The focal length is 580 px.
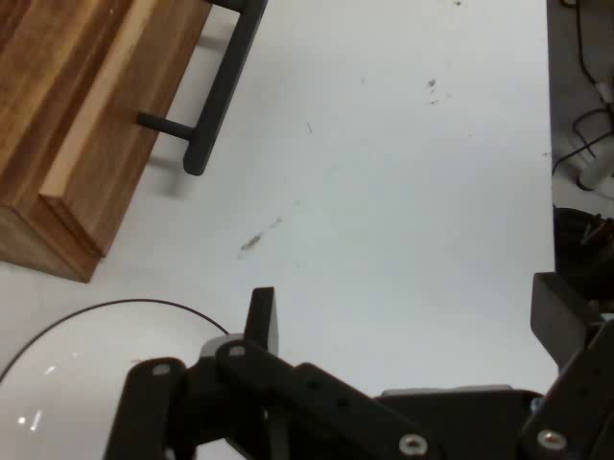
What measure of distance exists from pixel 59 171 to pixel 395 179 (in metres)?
0.260

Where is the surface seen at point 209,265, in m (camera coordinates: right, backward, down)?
(-0.073, -0.434, 0.028)

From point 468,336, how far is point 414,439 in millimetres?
352

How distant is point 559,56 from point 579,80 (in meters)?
0.079

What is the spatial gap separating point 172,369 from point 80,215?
24.8cm

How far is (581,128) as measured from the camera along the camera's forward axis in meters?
1.313

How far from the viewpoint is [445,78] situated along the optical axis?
0.517 metres

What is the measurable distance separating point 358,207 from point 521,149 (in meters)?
0.153

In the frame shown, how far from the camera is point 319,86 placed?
0.503 meters

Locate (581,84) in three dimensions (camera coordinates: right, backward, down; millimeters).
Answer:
(644, -1377, -340)

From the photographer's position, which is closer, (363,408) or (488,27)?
(363,408)

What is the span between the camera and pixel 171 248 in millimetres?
437

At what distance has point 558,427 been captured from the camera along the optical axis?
96 millimetres

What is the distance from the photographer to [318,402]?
0.108 metres

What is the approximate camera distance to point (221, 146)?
474mm

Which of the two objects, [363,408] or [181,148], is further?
[181,148]

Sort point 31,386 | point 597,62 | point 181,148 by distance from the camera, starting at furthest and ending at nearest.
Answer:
point 597,62
point 181,148
point 31,386

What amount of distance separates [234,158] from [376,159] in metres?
0.117

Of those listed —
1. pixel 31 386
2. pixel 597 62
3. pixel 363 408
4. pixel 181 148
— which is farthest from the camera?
pixel 597 62

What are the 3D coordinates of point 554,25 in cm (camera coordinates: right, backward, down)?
(60.9, -144.9, -50.6)

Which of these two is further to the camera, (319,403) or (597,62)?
(597,62)

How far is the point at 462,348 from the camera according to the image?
425 millimetres

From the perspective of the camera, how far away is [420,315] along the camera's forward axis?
1.417 ft
